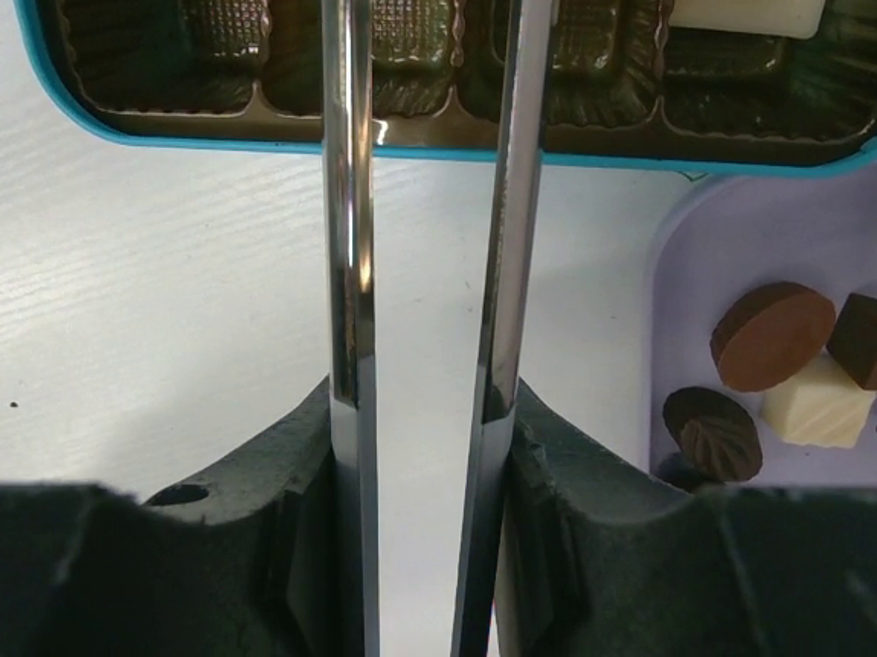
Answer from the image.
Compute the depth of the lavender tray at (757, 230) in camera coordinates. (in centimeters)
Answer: 19.0 centimeters.
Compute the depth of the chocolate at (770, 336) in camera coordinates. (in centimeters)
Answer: 18.8 centimeters.
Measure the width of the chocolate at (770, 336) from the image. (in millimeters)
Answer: 35 millimeters.
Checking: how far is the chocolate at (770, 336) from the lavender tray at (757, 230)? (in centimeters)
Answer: 3.1 centimeters.
